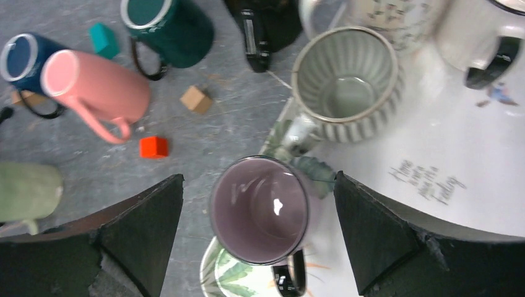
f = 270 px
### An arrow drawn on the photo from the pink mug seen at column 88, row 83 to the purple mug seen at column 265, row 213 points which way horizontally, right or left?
right

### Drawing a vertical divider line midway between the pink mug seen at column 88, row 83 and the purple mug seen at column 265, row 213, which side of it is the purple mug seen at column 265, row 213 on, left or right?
right

